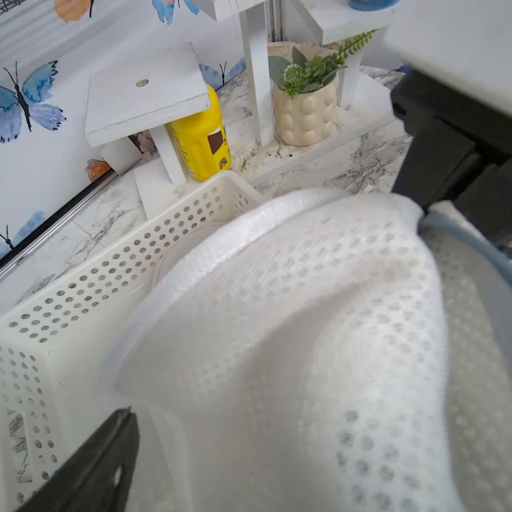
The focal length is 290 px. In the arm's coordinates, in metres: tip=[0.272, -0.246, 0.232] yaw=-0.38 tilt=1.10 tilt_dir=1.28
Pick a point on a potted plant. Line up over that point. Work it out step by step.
Potted plant: pixel (304, 110)
Where the gripper would land: (277, 460)
Error right in the image: about 0.081 m
Error up in the image: about 0.396 m
Image right, in the arm's axes = (cos(yaw), sin(yaw)) = (cos(-0.38), sin(-0.38)) = (0.929, -0.371)
Image up, in the arm's axes = (-sin(yaw), cos(yaw)) = (0.371, 0.929)
Move = error right * image right + error up * image up = 0.081 * (0.929, -0.371) + 0.396 * (0.371, 0.929) = (0.222, 0.338) m
Goal = tip + move = (0.272, -0.246) + (0.222, 0.338) = (0.494, 0.092) m
Length of the move = sqrt(0.222^2 + 0.338^2) = 0.404 m
Lined up before the move (within 0.02 m)? 0.404 >= 0.02, so no
